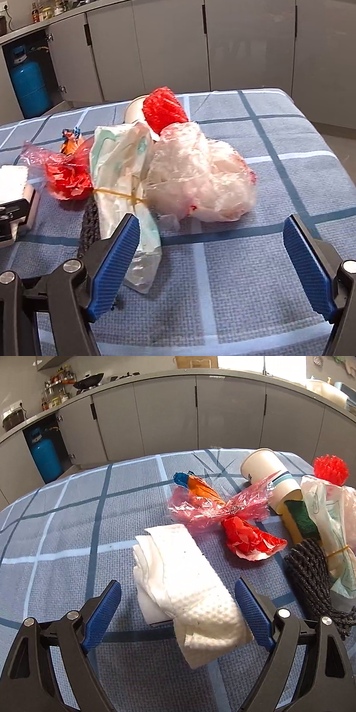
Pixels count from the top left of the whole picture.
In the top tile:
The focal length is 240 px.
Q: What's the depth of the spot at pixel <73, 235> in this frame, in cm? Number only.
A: 24.3
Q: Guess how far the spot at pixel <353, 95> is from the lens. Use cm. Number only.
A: 88.3
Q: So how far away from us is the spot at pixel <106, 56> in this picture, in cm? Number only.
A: 139.2
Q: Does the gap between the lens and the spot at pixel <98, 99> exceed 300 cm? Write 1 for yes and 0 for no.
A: 0
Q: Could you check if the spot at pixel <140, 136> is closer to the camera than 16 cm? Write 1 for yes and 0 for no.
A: 0
